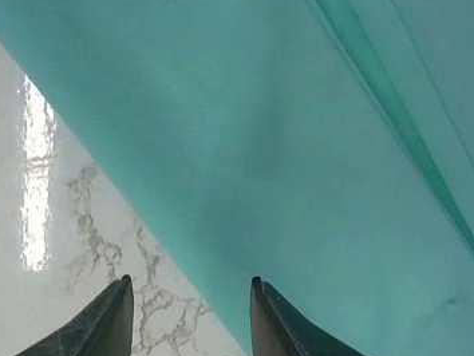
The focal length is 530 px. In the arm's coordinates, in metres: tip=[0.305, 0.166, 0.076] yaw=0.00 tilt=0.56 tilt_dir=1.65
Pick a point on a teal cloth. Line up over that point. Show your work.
Teal cloth: at (354, 101)
Going straight down, the gripper lands at: (198, 225)
Gap right in the image ≈ 0.059 m
Gap up in the image ≈ 0.048 m
Image right, in the arm's axes = (cos(yaw), sin(yaw)) = (cos(0.00), sin(0.00)) = (1.000, 0.000)
Image up, in the arm's axes = (-sin(yaw), cos(yaw)) = (0.000, 1.000)
Move = gap right · image right + gap up · image up = 0.059 · (1.000, 0.000) + 0.048 · (0.000, 1.000) = (0.059, 0.048) m
New position = tip + move = (0.305, 0.166) + (0.059, 0.048) = (0.364, 0.214) m
Distance to move = √(0.059² + 0.048²) = 0.076 m
Already lined up (within 0.02 m)? 0.076 ≥ 0.02, so no
